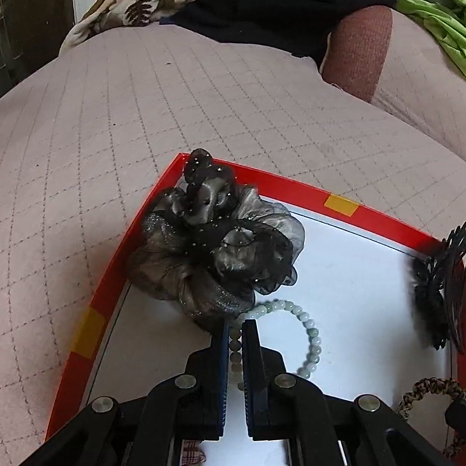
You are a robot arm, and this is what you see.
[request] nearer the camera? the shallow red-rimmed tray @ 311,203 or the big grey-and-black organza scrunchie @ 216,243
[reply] When the shallow red-rimmed tray @ 311,203 and the big grey-and-black organza scrunchie @ 216,243 are compared by distance to the camera, the closer is the big grey-and-black organza scrunchie.
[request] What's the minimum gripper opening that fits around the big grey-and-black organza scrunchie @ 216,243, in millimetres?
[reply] The big grey-and-black organza scrunchie @ 216,243 has a width of 79 millimetres.
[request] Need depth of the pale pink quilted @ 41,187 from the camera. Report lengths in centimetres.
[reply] The range from the camera to the pale pink quilted @ 41,187 is 18.7 centimetres.
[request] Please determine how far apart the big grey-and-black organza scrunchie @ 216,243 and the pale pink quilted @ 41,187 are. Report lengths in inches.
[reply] distance from the big grey-and-black organza scrunchie @ 216,243 to the pale pink quilted @ 41,187 is roughly 7.2 inches
